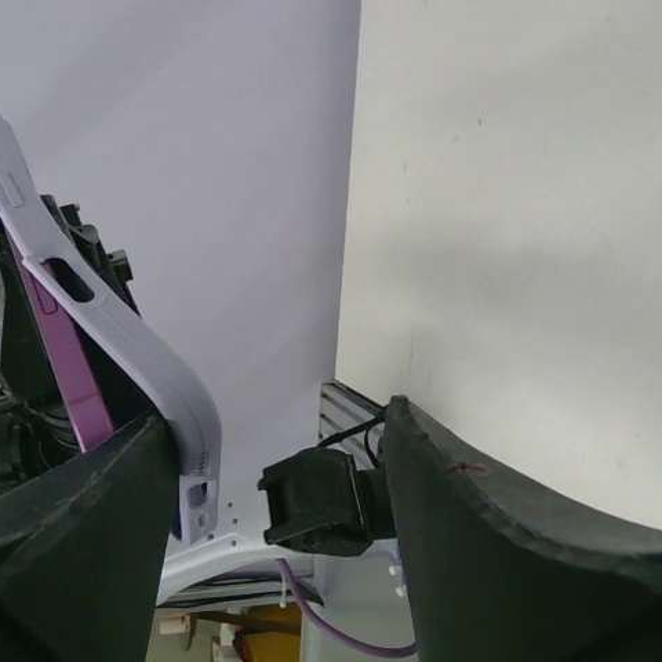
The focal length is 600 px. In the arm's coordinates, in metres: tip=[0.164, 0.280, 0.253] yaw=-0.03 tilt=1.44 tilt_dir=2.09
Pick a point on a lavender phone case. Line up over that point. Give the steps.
Lavender phone case: pixel (119, 326)
Where the gripper would land: right of the image
Error right in the image ≈ 0.008 m (measured parallel to the ground, though from here the point appears left of the landing spot)
Error up in the image ≈ 0.018 m
Image right, in the arm's axes = (cos(yaw), sin(yaw)) = (cos(-0.03), sin(-0.03)) = (1.000, -0.030)
Image up, in the arm's axes = (-sin(yaw), cos(yaw)) = (0.030, 1.000)
Move = error right · image right + error up · image up = 0.008 · (1.000, -0.030) + 0.018 · (0.030, 1.000) = (0.009, 0.018) m
Target = tip + move = (0.164, 0.280) + (0.009, 0.018) = (0.173, 0.298) m
Length of the move = √(0.009² + 0.018²) = 0.02012 m
Lined up already (within 0.02 m)? 0.02012 ≥ 0.02, so no
